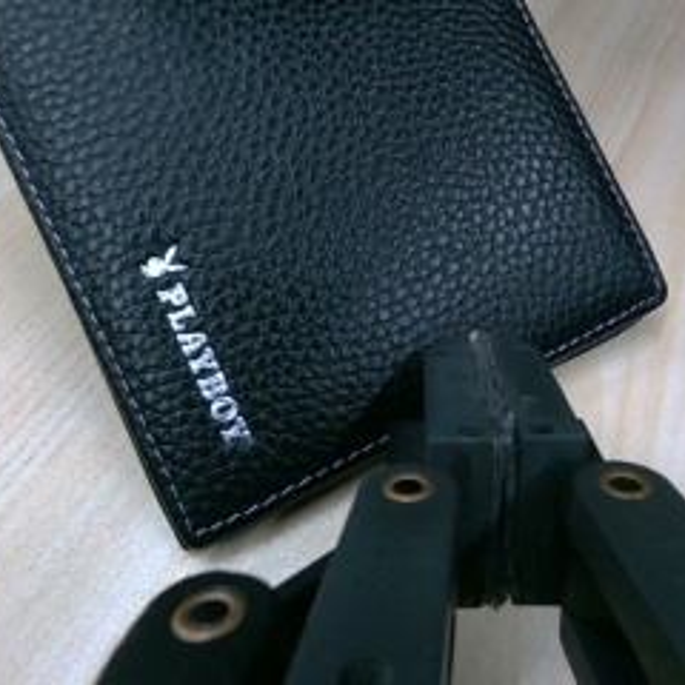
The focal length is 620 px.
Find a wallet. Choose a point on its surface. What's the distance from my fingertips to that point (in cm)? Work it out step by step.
Where the fingertips would meet: at (481, 384), depth ≈ 11.4 cm
Wallet: at (315, 181), depth ≈ 11.1 cm
Forward = object depth − fingertip depth = 11.1 − 11.4 = -0.3 cm
Right of the fingertips ≈ -3.0 cm
Down from the fingertips ≈ -3.7 cm
Distance = √(forward² + right² + down²) = √((-0.3)² + (-3.0)² + (-3.7)²) = 4.8 cm
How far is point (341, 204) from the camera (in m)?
0.112
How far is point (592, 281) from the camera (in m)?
0.122
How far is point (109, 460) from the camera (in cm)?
10.9
